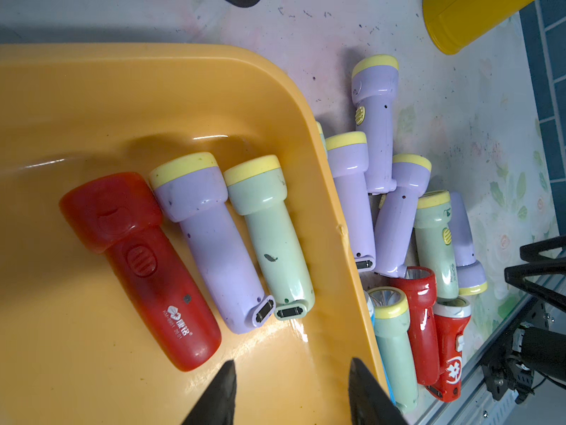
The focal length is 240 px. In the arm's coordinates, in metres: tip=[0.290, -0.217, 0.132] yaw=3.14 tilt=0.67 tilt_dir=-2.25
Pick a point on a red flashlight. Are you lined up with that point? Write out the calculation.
Red flashlight: pixel (110, 208)
Where the gripper would land, going straight down: (242, 309)
Error right in the image ≈ -0.075 m
Error up in the image ≈ 0.063 m
Image right, in the arm's axes = (cos(yaw), sin(yaw)) = (cos(3.14), sin(3.14)) = (-1.000, 0.002)
Image up, in the arm's axes = (-sin(yaw), cos(yaw)) = (-0.002, -1.000)
Move = error right × image right + error up × image up = -0.075 × (-1.000, 0.002) + 0.063 × (-0.002, -1.000) = (0.075, -0.063) m
Target = tip + move = (0.290, -0.217) + (0.075, -0.063) = (0.365, -0.280) m
Distance to move = √(0.075² + (-0.063)²) = 0.098 m
Lined up (within 0.02 m)? 0.098 ≥ 0.02, so no
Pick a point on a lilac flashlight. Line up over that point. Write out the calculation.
Lilac flashlight: pixel (188, 182)
Where the gripper would land, going straight down: (242, 309)
Error right in the image ≈ -0.036 m
Error up in the image ≈ 0.080 m
Image right, in the arm's axes = (cos(yaw), sin(yaw)) = (cos(3.14), sin(3.14)) = (-1.000, 0.002)
Image up, in the arm's axes = (-sin(yaw), cos(yaw)) = (-0.002, -1.000)
Move = error right × image right + error up × image up = -0.036 × (-1.000, 0.002) + 0.080 × (-0.002, -1.000) = (0.036, -0.080) m
Target = tip + move = (0.290, -0.217) + (0.036, -0.080) = (0.326, -0.297) m
Distance to move = √(0.036² + (-0.080)²) = 0.088 m
Lined up before moving (within 0.02 m)? 0.088 ≥ 0.02, so no
